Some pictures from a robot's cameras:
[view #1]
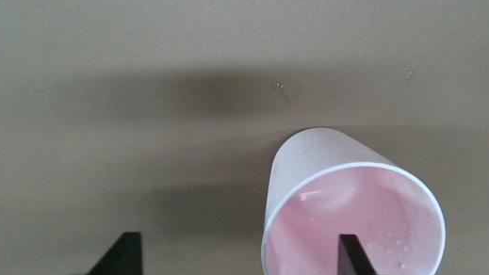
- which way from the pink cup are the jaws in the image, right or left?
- left
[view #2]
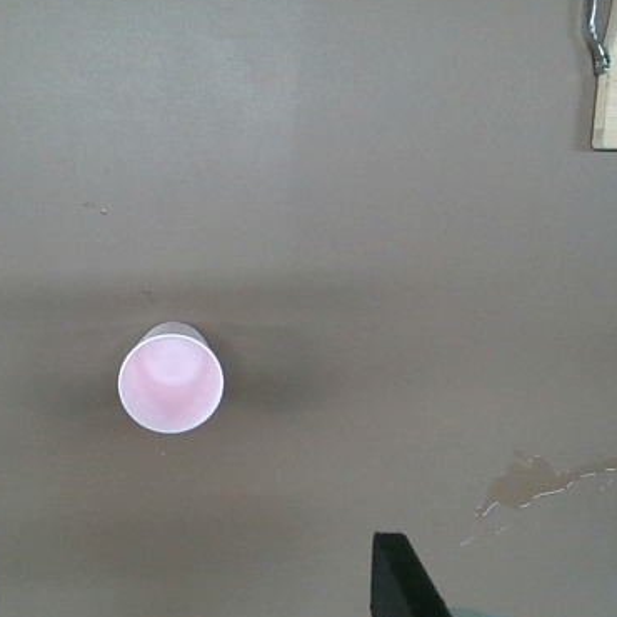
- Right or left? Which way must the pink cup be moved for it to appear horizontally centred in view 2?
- right
